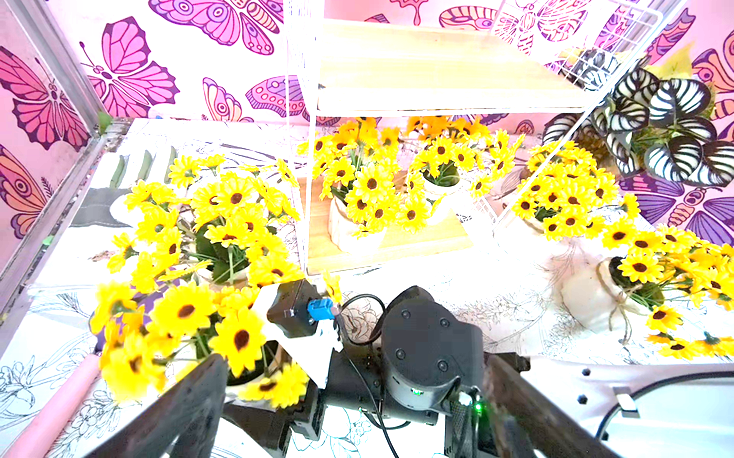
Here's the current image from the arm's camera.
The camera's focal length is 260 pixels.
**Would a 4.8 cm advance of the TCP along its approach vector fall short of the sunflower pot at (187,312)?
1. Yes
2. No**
1

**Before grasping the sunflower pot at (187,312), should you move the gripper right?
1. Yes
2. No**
2

